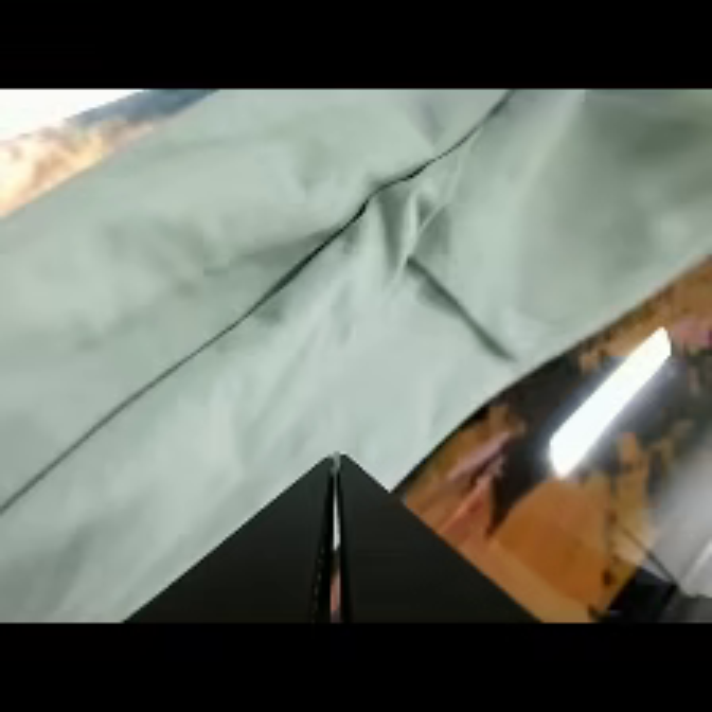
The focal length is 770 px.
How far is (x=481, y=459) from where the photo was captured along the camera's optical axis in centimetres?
43.5

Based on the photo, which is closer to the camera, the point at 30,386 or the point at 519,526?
the point at 30,386

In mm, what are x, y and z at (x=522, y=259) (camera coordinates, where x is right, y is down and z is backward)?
(107, -61, -432)

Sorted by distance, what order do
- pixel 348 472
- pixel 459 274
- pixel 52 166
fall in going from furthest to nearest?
pixel 459 274, pixel 52 166, pixel 348 472

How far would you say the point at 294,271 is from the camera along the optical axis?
0.366 meters

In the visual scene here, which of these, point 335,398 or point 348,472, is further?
point 335,398

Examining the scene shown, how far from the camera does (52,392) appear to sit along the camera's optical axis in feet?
0.962

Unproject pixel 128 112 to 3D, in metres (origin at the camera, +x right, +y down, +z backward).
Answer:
(-0.079, -0.099, -0.296)

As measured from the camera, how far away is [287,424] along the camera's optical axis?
0.362m

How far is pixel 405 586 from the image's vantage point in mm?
115

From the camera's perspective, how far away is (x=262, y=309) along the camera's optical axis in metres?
0.352

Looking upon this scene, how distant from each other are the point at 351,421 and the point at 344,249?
0.275 ft

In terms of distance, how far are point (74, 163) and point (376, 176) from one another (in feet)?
0.458

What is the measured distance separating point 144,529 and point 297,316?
117 mm

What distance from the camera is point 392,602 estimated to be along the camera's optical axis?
0.116 metres

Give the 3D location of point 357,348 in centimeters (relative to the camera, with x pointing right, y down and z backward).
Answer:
(1.2, -0.9, -37.2)

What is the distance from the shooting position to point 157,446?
322 millimetres

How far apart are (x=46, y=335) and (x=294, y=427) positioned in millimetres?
125

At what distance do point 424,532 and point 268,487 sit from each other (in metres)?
0.234

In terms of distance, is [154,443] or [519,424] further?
[519,424]

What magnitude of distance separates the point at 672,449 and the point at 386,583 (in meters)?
0.506

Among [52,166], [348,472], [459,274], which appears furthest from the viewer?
[459,274]

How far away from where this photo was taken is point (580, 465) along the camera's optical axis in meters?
0.493
